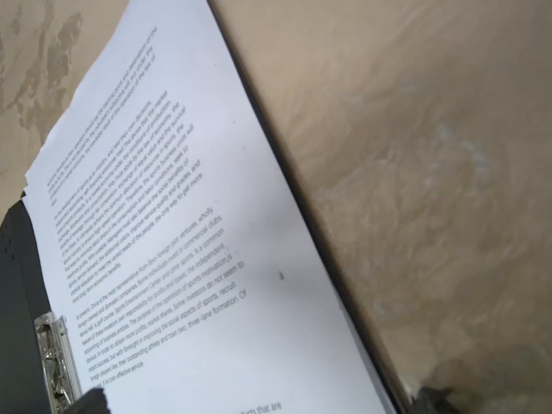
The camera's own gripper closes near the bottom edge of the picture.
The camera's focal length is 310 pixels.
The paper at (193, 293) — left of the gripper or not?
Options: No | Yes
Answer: Yes
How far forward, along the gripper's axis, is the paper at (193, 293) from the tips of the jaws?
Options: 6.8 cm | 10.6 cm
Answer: 6.8 cm
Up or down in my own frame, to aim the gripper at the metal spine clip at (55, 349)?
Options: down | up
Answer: down
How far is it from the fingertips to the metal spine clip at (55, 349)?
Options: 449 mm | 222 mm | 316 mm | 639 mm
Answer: 222 mm
